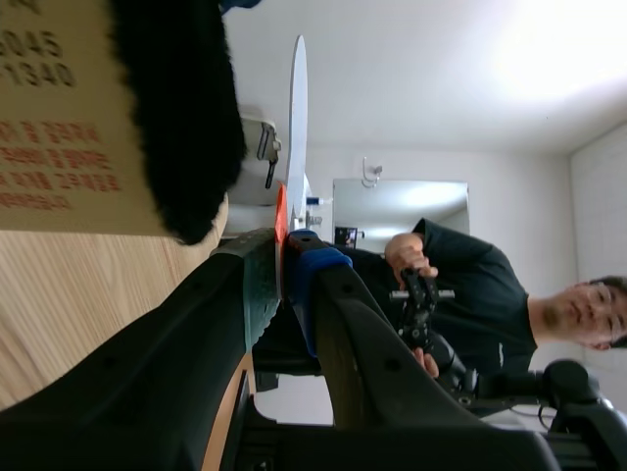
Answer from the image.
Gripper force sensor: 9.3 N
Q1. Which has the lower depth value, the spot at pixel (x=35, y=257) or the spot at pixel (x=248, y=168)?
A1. Looking at the spot at pixel (x=35, y=257) and the spot at pixel (x=248, y=168), what sits nearer the lens is the spot at pixel (x=35, y=257).

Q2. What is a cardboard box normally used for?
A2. Storing or shipping things.

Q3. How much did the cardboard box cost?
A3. The photo doesn't show what the box cost, so I can't tell.

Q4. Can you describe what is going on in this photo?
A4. The view is turned sideways and shows a dark gripper holding a knife-like object with a pale blade and an orange part. A cardboard box with printed text and a fuzzy black item are close by, above a wood-grain surface. A person in a dark shirt is in a white-walled room, holding a black device.

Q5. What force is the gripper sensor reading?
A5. 9.3 N.

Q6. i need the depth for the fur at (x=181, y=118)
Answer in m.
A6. From the lens, the fur at (x=181, y=118) is about 0.11 metres away.

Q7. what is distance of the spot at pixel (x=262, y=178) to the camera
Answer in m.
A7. Measured from the camera, the spot at pixel (x=262, y=178) is 2.48 metres away.

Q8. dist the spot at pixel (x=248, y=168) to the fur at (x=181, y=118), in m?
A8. The spot at pixel (x=248, y=168) and the fur at (x=181, y=118) sit about 2.43 metres from each other.

